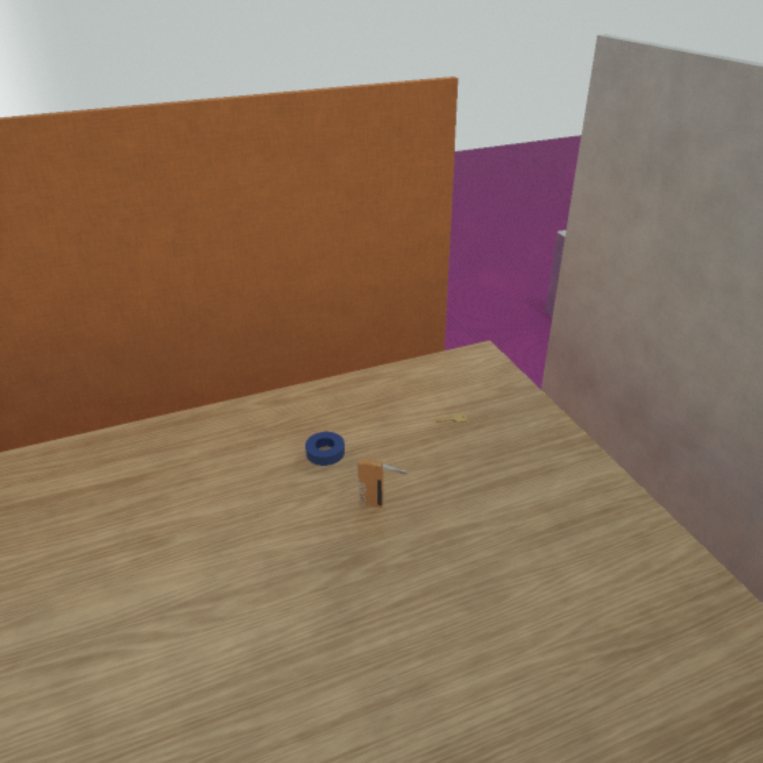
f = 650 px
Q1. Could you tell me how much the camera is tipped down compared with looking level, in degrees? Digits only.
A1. 35

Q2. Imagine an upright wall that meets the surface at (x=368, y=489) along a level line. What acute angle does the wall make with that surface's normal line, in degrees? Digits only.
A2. 90

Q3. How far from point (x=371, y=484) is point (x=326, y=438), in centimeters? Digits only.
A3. 16.4

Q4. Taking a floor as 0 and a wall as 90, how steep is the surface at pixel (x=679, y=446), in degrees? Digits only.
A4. 90

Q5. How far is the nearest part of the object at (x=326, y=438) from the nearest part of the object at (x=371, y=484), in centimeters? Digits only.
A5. 9.4

